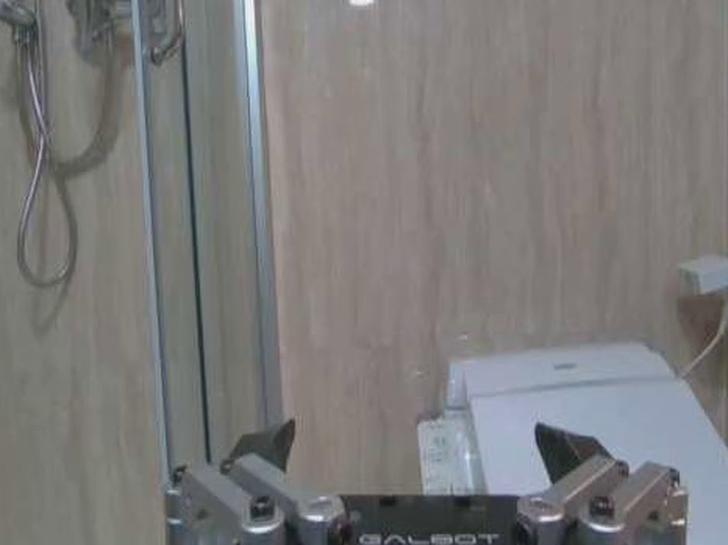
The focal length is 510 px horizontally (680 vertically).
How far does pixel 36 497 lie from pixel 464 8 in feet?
3.80

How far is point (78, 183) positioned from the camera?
1.08 meters

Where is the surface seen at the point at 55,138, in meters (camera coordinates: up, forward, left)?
(0.206, 1.085, 0.628)

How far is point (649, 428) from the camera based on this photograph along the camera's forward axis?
729 mm

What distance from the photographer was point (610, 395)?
0.79 metres

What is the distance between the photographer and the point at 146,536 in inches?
42.63

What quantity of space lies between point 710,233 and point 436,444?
28.01 inches

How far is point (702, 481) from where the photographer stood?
64.5 cm

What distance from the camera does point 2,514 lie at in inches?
42.69

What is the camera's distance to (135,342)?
1.08 metres

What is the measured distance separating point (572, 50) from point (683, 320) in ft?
1.64

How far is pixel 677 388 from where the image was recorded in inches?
31.14

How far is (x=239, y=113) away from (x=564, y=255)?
708mm

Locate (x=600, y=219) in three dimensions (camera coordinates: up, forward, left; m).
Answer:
(0.086, 1.059, -0.508)

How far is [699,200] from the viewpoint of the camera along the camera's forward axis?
3.425 feet

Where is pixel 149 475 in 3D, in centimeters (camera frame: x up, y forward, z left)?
(-31.6, 108.3, 44.3)

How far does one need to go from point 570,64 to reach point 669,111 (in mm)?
225

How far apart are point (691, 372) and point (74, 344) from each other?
130.6 cm
